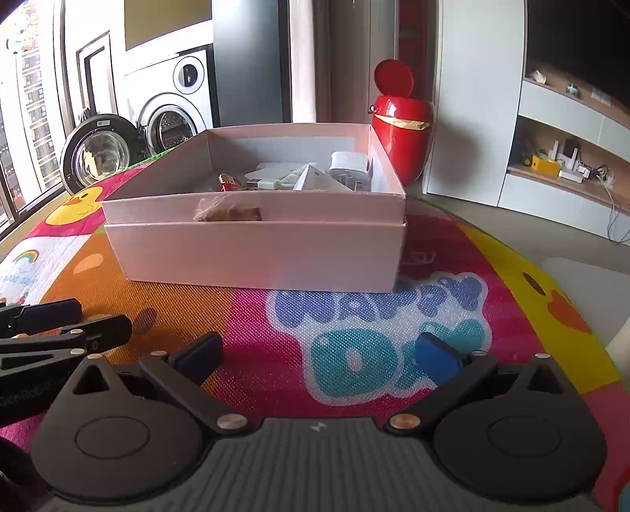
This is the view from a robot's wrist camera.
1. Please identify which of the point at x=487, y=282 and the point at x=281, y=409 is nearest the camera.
The point at x=281, y=409.
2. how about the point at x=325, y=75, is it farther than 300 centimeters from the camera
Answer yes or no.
No.
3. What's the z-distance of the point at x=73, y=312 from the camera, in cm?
About 15.5 centimeters.
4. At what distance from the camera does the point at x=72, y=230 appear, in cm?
About 26.5 centimeters.
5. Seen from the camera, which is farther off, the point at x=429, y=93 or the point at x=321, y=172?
The point at x=429, y=93.
